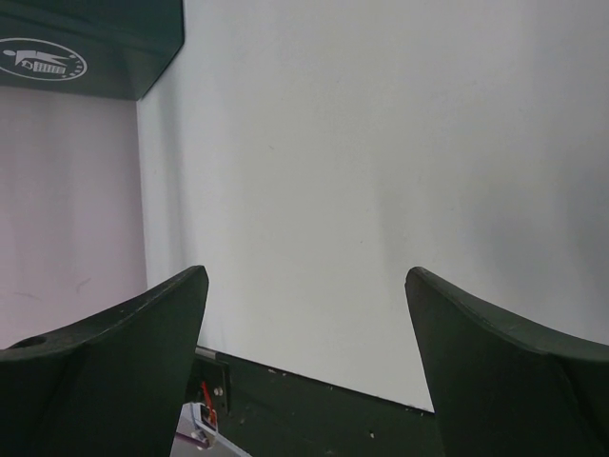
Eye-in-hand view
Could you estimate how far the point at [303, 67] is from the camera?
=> approximately 37.5 cm
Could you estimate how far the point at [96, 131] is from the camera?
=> approximately 81.6 cm
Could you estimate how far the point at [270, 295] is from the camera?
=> approximately 43.4 cm
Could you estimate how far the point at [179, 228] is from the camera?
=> approximately 65.0 cm
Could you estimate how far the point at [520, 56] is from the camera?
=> approximately 21.9 cm
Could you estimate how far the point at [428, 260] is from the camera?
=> approximately 27.2 cm
